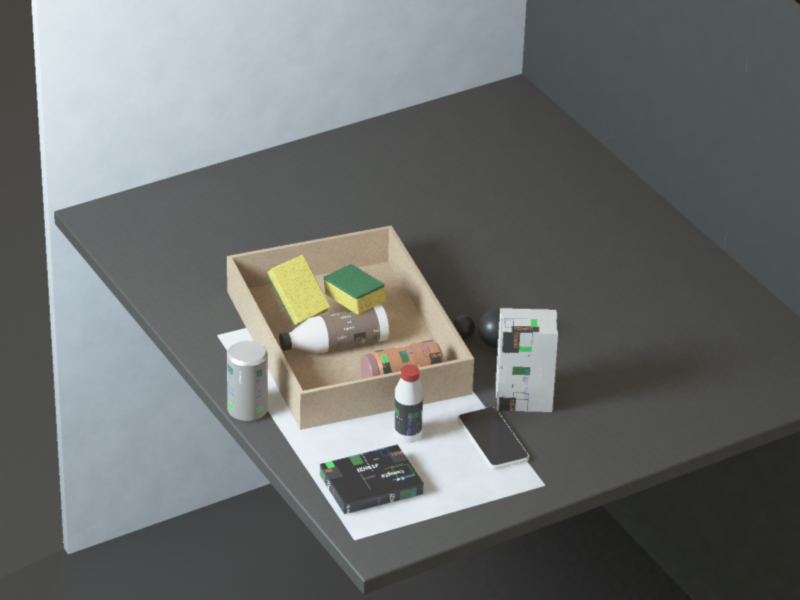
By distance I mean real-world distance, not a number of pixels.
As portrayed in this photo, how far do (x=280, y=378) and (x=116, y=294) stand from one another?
41.7 cm

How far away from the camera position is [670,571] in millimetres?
5553

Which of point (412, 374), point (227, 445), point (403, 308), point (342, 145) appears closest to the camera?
point (412, 374)

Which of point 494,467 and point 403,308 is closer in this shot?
point 494,467

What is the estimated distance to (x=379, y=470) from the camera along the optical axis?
4.488 metres

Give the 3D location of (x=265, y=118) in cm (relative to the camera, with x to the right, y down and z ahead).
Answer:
(-24.8, -33.5, 522.6)

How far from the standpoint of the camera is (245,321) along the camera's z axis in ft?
15.809

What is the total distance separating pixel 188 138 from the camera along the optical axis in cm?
515.6

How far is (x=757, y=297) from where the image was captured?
16.177 feet

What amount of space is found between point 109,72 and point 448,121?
71.3 centimetres

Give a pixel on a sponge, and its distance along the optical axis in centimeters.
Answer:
(298, 290), 475.6 centimeters

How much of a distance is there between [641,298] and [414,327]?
40.8 cm

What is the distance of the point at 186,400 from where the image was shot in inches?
216.85

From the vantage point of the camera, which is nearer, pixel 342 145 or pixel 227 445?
pixel 342 145

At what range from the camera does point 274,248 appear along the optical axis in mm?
4880

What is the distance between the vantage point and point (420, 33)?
17.424 ft

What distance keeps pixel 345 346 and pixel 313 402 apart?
201mm

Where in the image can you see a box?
(371, 479)

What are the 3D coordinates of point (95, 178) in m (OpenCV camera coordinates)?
(-0.548, -0.219, 5.094)
